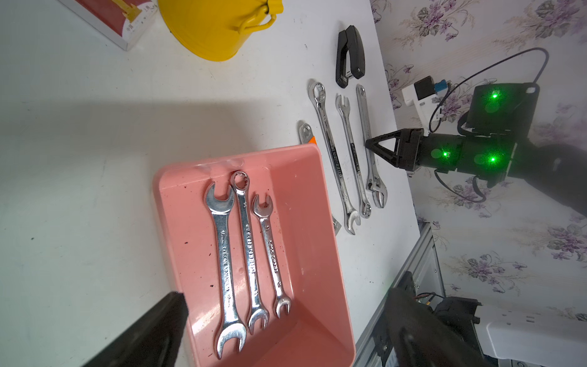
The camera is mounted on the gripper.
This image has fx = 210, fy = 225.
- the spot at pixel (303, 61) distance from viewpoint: 34.8 cm
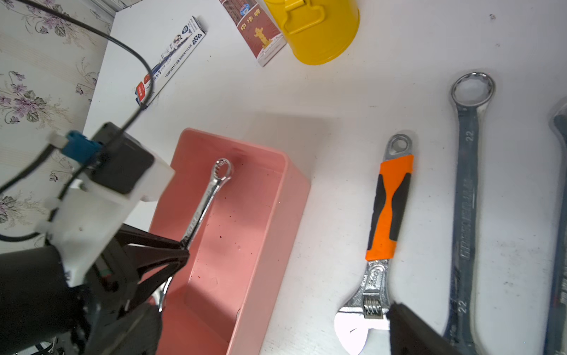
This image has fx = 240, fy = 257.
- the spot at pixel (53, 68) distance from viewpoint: 56.8 cm
